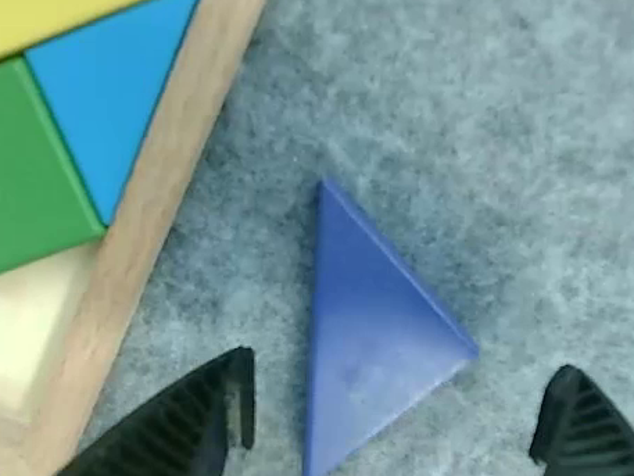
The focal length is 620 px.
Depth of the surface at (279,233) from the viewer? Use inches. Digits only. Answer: 5.1
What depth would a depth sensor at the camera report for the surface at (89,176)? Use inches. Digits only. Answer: 4.6
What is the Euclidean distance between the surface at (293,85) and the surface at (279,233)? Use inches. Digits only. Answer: 1.2
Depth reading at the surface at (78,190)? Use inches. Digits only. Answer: 4.6
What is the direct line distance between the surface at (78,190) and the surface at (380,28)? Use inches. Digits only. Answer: 2.6
